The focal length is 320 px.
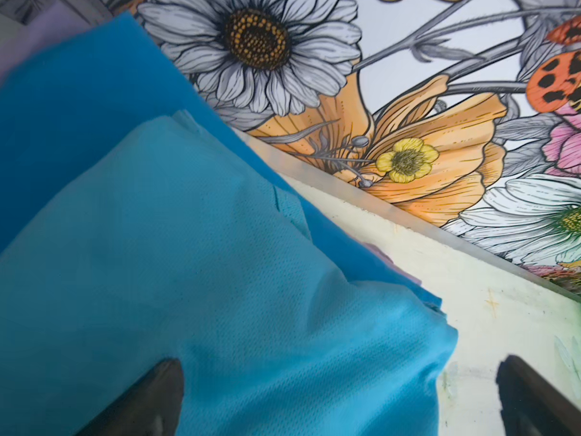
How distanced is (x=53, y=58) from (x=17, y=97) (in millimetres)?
20

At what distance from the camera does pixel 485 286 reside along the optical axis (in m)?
0.38

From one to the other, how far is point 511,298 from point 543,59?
33.2 centimetres

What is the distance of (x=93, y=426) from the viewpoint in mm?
80

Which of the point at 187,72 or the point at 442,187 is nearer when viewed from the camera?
the point at 187,72

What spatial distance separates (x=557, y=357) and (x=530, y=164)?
1.101 feet

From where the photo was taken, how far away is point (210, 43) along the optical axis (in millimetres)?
208

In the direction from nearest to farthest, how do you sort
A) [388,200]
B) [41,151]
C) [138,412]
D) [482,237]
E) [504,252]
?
[138,412]
[41,151]
[388,200]
[482,237]
[504,252]

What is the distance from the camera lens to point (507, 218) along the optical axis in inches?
14.63

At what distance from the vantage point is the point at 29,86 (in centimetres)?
13.5

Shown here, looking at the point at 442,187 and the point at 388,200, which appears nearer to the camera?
the point at 442,187

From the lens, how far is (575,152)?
10.14 inches

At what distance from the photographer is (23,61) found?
0.466 feet

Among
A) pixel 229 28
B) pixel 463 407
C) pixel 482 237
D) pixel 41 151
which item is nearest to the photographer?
pixel 41 151

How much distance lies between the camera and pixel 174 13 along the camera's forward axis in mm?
193

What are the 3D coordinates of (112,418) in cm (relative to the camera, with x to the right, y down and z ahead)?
(-3.7, 4.0, 8.1)

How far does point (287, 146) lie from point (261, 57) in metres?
0.09

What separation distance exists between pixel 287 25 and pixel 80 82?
0.363 feet

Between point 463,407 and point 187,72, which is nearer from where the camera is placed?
point 187,72

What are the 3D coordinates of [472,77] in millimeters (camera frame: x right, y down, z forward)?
(128, -92, 204)

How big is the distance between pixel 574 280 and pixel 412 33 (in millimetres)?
658

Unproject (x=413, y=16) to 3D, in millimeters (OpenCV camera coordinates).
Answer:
(72, -111, 174)

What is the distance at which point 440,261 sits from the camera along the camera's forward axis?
1.120ft
